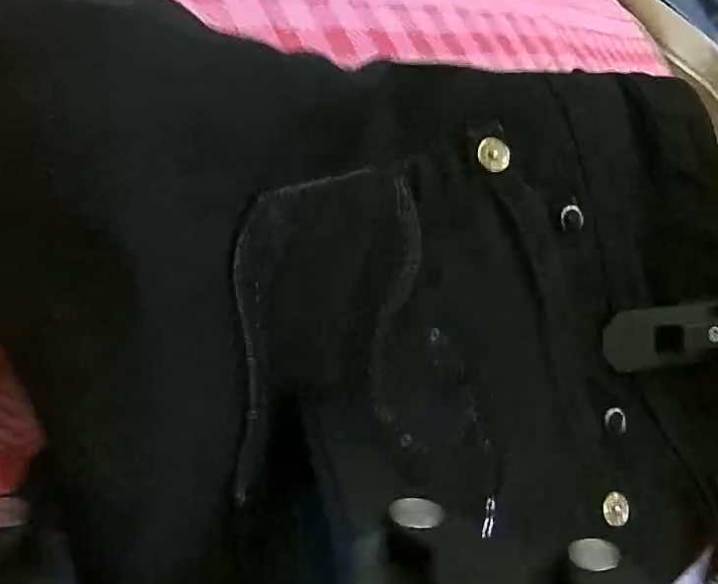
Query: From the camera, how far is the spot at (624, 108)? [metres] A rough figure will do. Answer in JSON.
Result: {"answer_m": 0.21}
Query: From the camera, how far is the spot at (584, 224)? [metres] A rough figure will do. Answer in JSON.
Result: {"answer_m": 0.19}
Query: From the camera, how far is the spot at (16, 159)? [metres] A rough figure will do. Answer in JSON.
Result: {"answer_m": 0.10}
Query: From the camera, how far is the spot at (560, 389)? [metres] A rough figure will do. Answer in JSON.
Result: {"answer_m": 0.17}
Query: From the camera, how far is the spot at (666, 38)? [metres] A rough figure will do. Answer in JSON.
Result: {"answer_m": 0.65}
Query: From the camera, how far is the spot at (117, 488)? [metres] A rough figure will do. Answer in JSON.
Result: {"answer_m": 0.09}
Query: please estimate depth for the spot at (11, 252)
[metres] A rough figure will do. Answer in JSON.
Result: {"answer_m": 0.10}
